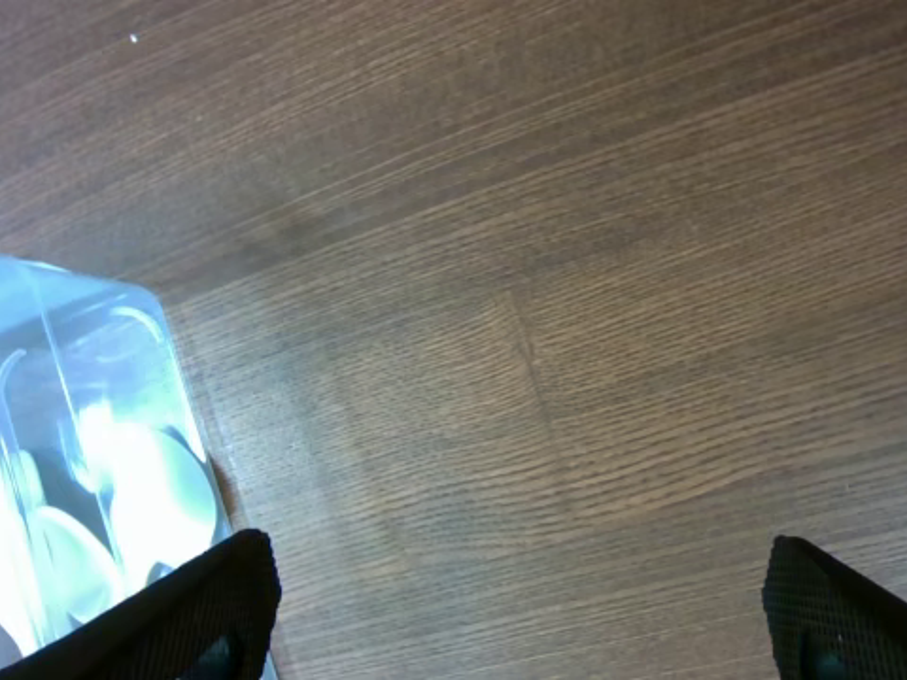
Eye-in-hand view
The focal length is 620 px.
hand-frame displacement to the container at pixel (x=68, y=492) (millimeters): 211 left / 111 down / 154 forward
